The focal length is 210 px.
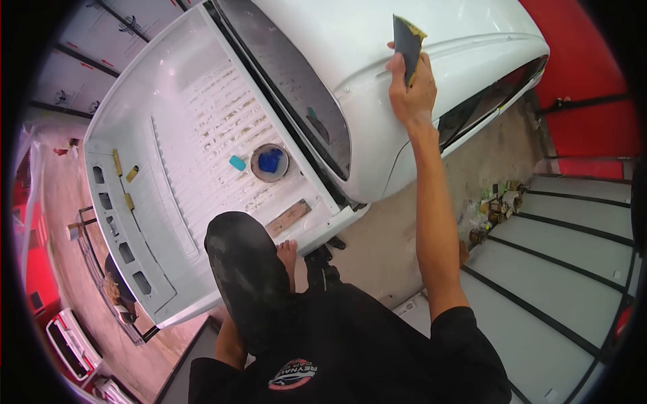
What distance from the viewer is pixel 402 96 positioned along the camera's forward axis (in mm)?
250

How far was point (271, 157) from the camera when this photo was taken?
110.7 cm

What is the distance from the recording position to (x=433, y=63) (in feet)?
0.981

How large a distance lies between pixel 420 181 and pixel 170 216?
153.6 centimetres

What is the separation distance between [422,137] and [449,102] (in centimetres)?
17.6

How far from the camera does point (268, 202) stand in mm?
1209

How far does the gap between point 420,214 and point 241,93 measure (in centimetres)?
134.3

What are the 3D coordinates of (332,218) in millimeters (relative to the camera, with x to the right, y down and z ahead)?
(12, 45, 764)

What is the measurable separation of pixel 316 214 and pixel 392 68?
76.5cm

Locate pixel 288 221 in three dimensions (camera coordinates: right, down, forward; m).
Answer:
(-0.191, 0.070, 0.952)

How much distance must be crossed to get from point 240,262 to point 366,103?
0.339 m

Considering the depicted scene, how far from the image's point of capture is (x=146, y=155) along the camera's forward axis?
3.563 feet

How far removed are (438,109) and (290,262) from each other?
67.3 cm

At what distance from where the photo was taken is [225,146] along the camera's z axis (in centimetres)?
117.1

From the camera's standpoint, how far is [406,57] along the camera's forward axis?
22.8 cm

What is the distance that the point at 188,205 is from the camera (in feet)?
3.870

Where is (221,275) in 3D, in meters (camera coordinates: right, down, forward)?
(-0.182, 0.117, 0.302)

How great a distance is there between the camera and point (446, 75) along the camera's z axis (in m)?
0.317
